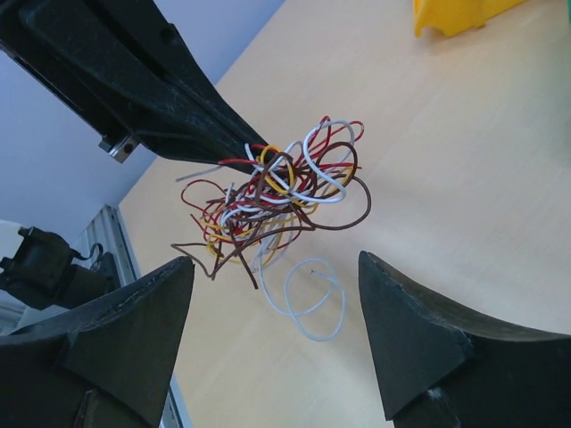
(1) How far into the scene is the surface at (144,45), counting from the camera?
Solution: 0.166 metres
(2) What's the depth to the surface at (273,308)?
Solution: 0.327 metres
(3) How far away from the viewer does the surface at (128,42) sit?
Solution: 0.167 metres
